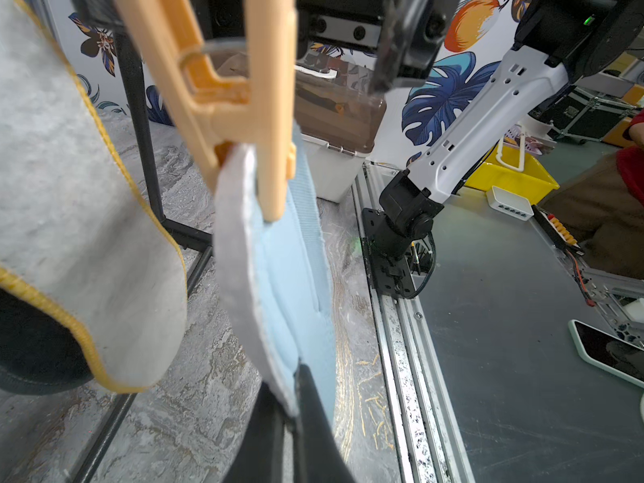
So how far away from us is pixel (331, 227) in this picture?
21.6 inches
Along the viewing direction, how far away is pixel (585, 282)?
26.9 inches
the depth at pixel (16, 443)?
8.9 inches
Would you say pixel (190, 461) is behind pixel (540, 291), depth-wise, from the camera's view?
no
